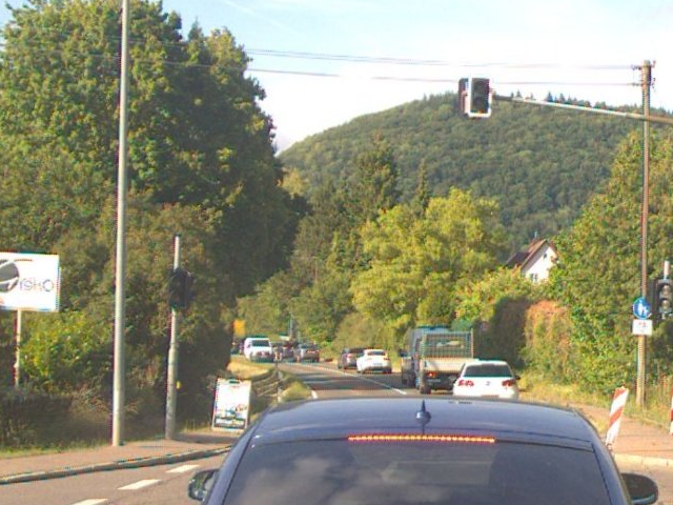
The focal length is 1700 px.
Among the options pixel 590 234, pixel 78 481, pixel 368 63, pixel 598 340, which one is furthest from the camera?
pixel 598 340

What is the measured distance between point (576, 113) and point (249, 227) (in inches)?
1661

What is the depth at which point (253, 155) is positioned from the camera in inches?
2885

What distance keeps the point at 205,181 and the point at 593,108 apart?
40687mm

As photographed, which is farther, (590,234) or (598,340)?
(598,340)

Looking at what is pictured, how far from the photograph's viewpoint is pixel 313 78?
160 ft

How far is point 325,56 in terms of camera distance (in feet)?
160

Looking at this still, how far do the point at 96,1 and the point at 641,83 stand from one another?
35.2m

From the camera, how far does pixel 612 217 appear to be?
53906 millimetres

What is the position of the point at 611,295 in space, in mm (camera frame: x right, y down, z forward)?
(8557, 1227, 52597)

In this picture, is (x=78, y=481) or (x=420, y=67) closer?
(x=78, y=481)

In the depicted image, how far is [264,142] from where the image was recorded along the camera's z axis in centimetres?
7434

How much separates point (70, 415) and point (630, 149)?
82.4 ft

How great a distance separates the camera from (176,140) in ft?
233

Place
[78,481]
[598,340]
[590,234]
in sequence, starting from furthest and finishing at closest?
1. [598,340]
2. [590,234]
3. [78,481]

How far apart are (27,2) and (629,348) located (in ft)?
119

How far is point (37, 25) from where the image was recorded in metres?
74.0

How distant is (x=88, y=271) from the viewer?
48.6 meters

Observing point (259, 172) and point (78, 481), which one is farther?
point (259, 172)

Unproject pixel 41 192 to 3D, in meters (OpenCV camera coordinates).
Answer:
(-9.23, -1.78, 56.02)

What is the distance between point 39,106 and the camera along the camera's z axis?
2766 inches

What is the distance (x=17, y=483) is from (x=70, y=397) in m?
11.6

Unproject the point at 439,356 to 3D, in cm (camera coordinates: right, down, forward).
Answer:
(397, 386, 6636)
